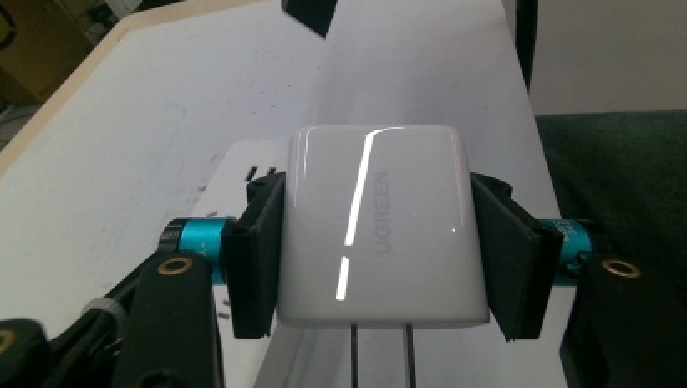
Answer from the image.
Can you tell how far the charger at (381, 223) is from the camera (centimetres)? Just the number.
7.9
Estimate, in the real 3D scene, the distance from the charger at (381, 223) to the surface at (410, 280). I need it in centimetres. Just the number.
1.3
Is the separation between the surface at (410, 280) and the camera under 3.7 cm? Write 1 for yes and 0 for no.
0
